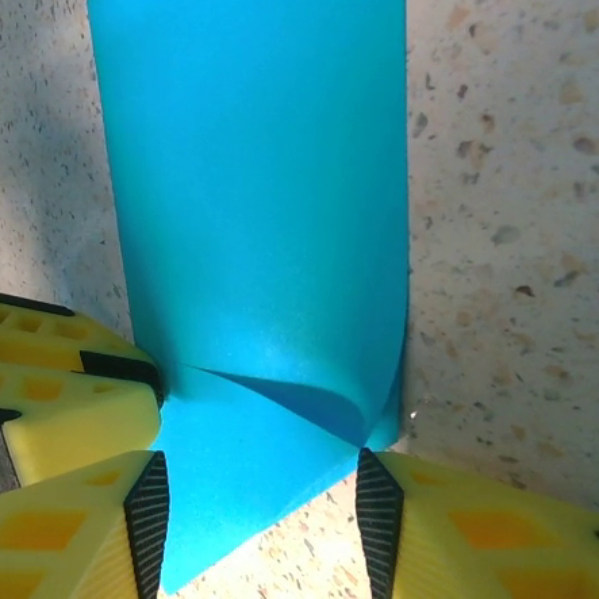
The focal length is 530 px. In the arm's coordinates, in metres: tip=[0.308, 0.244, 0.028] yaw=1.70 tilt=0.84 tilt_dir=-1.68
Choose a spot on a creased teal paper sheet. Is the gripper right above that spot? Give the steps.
Creased teal paper sheet: at (250, 65)
Spot straight below the gripper: (338, 431)
Error right in the picture ≈ -0.022 m
Error up in the picture ≈ 0.070 m
Picture right, in the arm's axes = (cos(yaw), sin(yaw)) = (cos(1.70), sin(1.70)) = (-0.129, 0.992)
Picture up, in the arm's axes = (-sin(yaw), cos(yaw)) = (-0.992, -0.129)
Move = error right × picture right + error up × picture up = -0.022 × (-0.129, 0.992) + 0.070 × (-0.992, -0.129) = (-0.067, -0.031) m
New position = tip + move = (0.308, 0.244) + (-0.067, -0.031) = (0.241, 0.213) m
Length of the move = √((-0.067)² + (-0.031)²) = 0.074 m
Lined up (within 0.02 m)? 0.074 ≥ 0.02, so no
